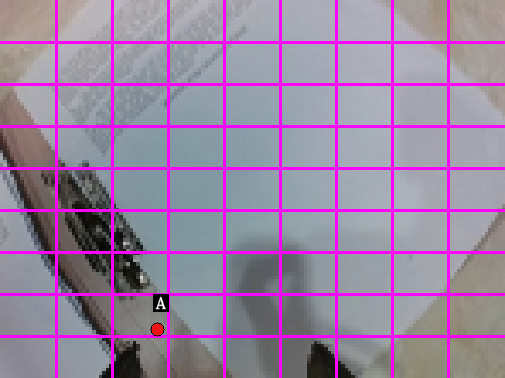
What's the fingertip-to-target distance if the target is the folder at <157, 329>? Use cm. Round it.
about 7 cm
